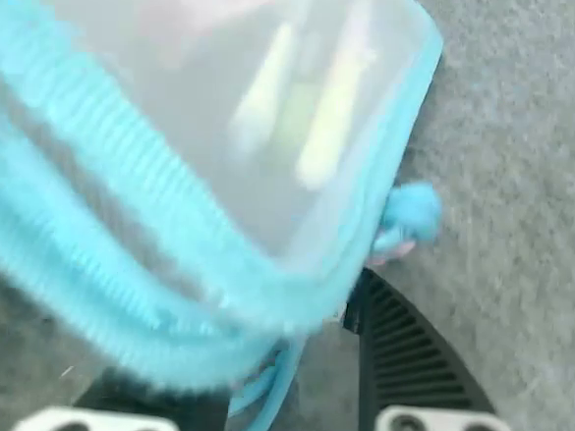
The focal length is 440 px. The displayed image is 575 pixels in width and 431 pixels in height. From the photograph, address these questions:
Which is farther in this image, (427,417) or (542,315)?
(542,315)

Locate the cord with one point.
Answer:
(409,213)

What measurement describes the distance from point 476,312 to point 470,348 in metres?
0.01

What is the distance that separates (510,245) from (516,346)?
0.151 feet

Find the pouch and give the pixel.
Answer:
(173, 122)

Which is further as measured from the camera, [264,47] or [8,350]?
[264,47]

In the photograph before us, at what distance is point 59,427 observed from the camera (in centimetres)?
7.4

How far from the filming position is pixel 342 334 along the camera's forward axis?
0.557ft

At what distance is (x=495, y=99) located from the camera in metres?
0.24

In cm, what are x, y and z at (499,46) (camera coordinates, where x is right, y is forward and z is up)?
(12.2, 25.1, 9.7)

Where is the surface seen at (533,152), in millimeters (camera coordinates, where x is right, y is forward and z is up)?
(129, 230, 33)

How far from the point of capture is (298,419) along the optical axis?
0.514 ft

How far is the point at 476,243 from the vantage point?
202 millimetres

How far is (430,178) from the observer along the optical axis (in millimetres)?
210

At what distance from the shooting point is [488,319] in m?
0.19

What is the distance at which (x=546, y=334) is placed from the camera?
19.3 cm

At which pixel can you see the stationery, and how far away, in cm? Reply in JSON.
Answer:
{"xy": [321, 122], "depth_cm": 17.7}

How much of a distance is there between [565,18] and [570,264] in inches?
6.41

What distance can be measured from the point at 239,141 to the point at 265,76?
3.2 cm
